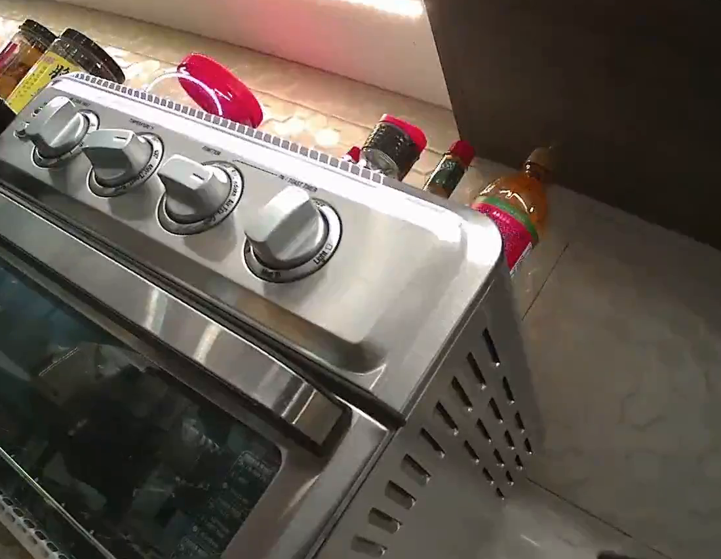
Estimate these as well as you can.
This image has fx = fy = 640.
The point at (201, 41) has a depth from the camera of 1068 mm.
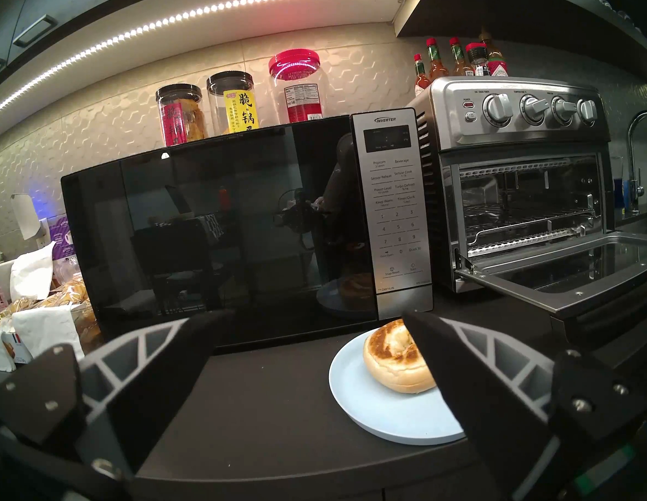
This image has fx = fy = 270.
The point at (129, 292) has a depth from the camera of 354 mm.
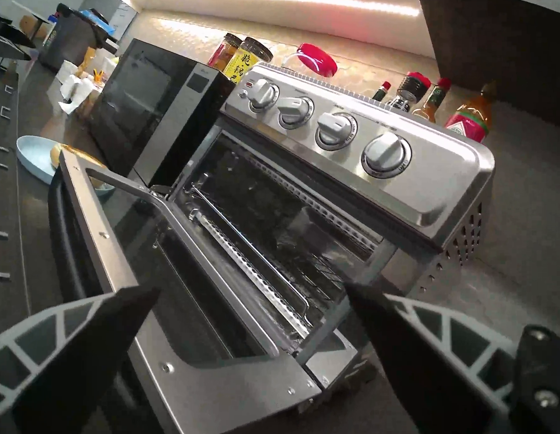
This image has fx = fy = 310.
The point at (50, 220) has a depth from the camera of 328 mm.
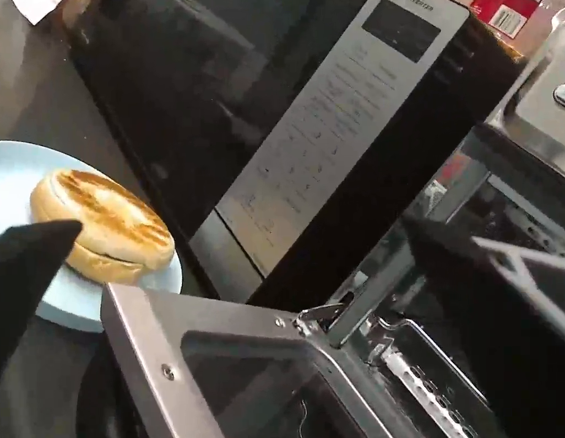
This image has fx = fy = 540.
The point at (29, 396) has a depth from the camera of 275 mm.
